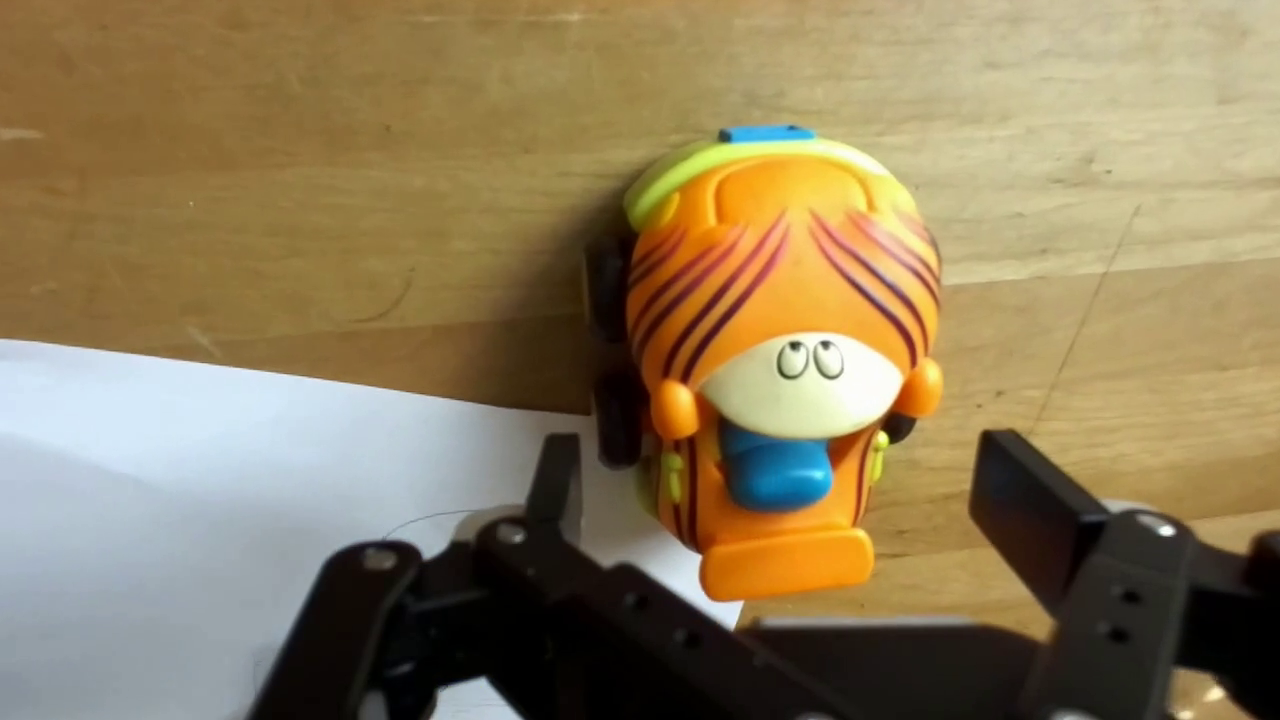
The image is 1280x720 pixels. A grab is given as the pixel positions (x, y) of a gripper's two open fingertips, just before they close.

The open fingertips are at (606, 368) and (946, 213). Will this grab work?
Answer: Yes

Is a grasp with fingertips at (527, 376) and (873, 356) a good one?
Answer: No

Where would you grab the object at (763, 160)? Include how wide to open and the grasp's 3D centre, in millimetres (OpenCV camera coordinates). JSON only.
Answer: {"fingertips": [[593, 378], [937, 350]], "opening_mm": 90, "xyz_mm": [32, 0, 187]}

